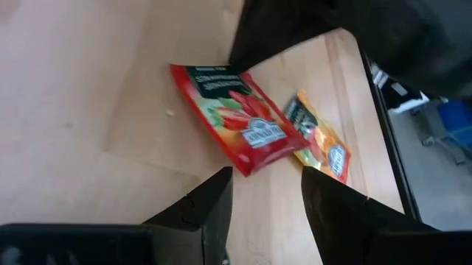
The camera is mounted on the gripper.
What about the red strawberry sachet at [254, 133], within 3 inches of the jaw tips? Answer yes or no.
yes
